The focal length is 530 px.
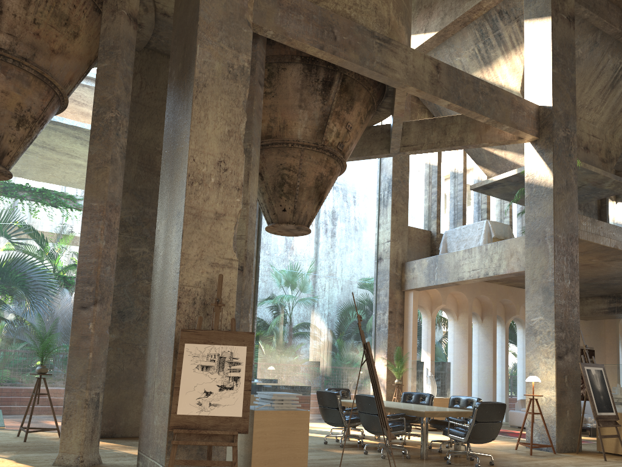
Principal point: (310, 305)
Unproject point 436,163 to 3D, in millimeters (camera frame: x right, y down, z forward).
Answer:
(3405, -3848, 14491)

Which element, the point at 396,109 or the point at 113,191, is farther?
the point at 396,109

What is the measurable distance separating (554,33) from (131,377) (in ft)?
32.4

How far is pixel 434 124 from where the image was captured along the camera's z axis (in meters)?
10.7

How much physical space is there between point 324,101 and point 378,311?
6.28m

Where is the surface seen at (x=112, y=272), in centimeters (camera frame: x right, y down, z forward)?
(-243, -40, 653)

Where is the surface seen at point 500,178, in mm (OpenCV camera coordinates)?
(4739, -3185, 13371)

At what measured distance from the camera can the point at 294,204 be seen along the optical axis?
29.8 feet

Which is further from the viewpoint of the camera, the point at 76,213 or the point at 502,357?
the point at 76,213

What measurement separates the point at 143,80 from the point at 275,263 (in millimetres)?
45205

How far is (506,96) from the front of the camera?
31.5ft

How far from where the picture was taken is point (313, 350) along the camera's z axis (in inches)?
2174

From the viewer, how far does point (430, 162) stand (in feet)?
48.2

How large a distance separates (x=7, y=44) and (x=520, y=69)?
408 inches

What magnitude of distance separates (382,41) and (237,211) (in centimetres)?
433

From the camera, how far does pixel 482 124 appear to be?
10.3 m

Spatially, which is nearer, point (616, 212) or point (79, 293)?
point (79, 293)

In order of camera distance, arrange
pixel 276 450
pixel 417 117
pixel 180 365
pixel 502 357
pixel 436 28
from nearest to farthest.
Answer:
pixel 180 365
pixel 276 450
pixel 436 28
pixel 417 117
pixel 502 357

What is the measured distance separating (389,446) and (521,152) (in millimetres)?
8830

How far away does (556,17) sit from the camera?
10.1m

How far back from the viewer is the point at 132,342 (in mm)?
8784

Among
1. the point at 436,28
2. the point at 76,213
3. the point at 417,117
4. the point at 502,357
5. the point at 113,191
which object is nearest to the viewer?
the point at 113,191

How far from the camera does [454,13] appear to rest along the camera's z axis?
40.4ft
